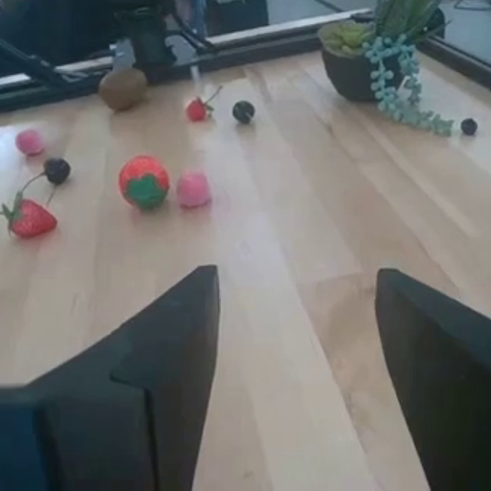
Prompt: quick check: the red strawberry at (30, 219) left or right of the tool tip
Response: Left.

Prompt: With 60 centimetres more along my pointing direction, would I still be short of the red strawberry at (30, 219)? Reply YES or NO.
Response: NO.

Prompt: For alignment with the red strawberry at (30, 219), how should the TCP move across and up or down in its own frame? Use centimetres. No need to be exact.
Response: Left 19 centimetres, down 9 centimetres.

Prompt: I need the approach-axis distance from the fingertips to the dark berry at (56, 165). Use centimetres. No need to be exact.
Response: 36 centimetres.

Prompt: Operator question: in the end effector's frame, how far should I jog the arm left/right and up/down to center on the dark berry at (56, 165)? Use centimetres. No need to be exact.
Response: Left 20 centimetres, down 6 centimetres.

